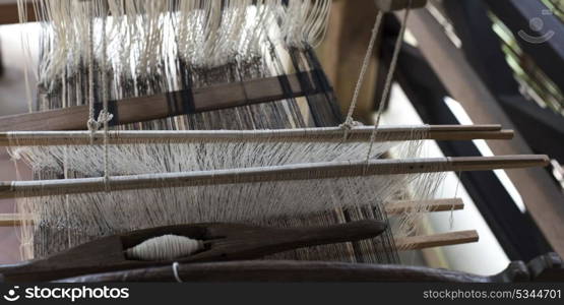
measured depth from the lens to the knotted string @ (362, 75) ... 120.7 cm
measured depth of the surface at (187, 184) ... 121.4 cm
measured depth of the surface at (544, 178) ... 162.0 cm
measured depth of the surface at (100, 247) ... 117.1 cm
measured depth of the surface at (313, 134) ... 130.0 cm
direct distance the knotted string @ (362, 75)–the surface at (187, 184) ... 24.9 cm
